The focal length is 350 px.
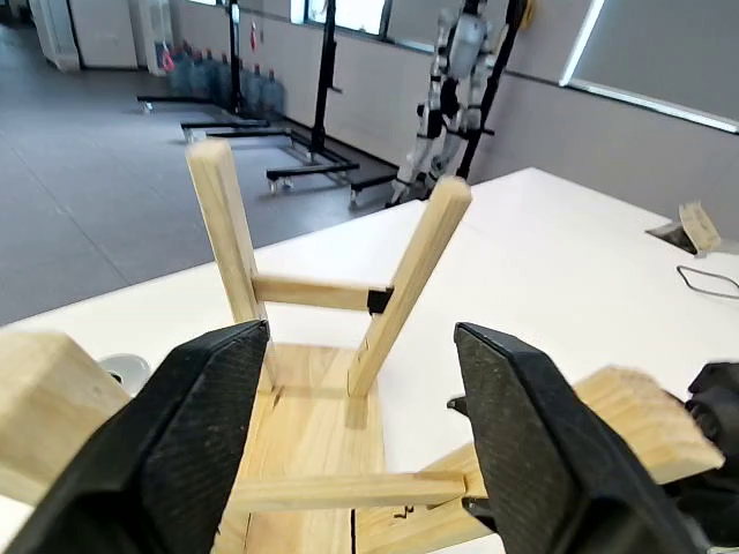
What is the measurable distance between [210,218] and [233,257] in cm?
2.8

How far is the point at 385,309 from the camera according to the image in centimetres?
26.7

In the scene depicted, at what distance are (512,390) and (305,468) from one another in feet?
0.834

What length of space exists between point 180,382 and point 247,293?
186 mm

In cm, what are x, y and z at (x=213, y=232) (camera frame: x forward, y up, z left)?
(20.4, 4.0, 9.1)

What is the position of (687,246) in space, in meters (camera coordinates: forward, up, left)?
(0.860, 0.137, -0.781)

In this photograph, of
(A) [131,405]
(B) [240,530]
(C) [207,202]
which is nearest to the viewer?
(A) [131,405]

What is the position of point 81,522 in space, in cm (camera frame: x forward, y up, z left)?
(4.8, -3.1, 4.0)

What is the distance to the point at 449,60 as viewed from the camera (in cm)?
167.6

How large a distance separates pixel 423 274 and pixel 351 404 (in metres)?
0.164

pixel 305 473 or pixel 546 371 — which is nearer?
pixel 546 371

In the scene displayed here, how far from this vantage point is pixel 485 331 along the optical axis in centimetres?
8.9

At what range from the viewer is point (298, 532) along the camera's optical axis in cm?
24.2

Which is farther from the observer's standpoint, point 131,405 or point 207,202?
point 207,202

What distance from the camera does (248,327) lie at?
9.1 cm

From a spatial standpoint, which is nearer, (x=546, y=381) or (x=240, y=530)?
(x=546, y=381)

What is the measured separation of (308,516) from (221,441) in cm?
21.6

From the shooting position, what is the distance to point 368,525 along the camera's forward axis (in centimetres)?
24.5

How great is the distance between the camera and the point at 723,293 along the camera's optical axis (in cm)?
69.9

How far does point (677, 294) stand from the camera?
66.4 cm

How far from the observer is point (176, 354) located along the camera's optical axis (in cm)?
7.0

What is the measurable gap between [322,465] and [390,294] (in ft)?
0.493

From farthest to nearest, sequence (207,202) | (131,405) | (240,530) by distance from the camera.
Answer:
(240,530) > (207,202) > (131,405)
